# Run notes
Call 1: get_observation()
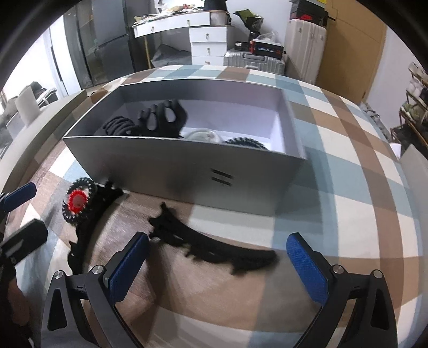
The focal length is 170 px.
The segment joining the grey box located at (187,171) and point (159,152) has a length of 2cm.
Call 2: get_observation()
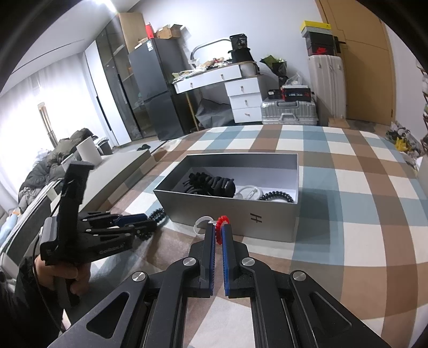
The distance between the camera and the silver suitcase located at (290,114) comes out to 116cm.
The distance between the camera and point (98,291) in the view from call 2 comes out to 16cm.
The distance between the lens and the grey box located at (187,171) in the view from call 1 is 10cm.
